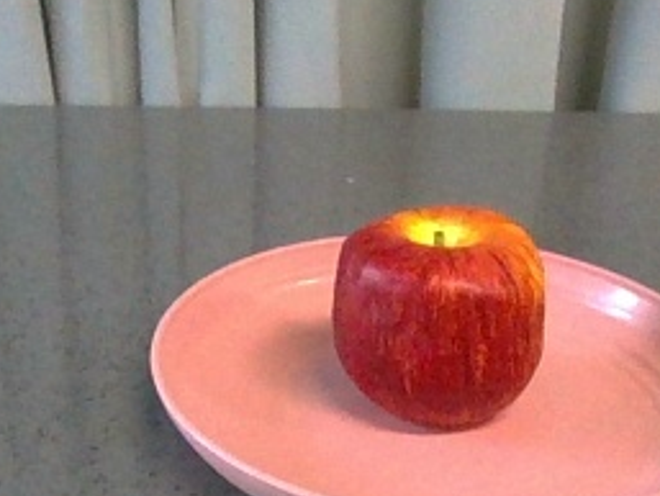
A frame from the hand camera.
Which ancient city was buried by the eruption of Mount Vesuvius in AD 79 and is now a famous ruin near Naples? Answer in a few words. Pompeii
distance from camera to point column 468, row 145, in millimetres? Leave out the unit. 669
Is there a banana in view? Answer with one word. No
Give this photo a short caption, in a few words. Red apple on a pink plate
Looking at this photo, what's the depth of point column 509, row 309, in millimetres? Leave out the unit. 314
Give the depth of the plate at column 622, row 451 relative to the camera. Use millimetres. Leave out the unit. 330
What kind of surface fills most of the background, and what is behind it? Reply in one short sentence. It is a smooth, speckled grey surface with pale curtain-like folds behind it.
